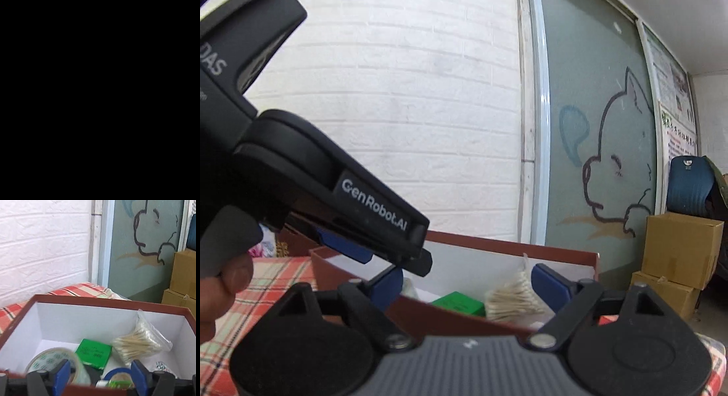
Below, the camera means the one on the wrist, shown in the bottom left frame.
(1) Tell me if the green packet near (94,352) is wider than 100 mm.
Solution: No
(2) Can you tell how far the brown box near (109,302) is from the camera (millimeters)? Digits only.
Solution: 311
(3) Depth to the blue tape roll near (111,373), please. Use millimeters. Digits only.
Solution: 276
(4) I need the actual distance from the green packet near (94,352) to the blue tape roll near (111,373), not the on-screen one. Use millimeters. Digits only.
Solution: 54
